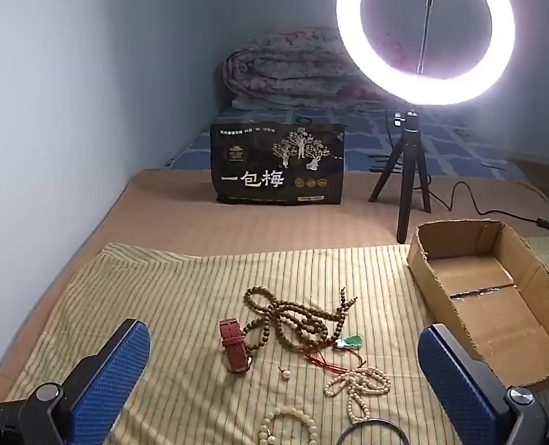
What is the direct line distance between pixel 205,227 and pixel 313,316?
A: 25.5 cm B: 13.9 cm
A
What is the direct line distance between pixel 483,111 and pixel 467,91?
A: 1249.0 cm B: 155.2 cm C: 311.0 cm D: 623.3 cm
B
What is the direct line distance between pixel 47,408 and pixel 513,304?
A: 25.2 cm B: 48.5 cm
B
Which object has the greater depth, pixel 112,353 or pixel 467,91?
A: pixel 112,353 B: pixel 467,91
B
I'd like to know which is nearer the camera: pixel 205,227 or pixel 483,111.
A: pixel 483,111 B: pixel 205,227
B
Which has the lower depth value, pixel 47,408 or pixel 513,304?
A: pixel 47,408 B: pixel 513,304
A
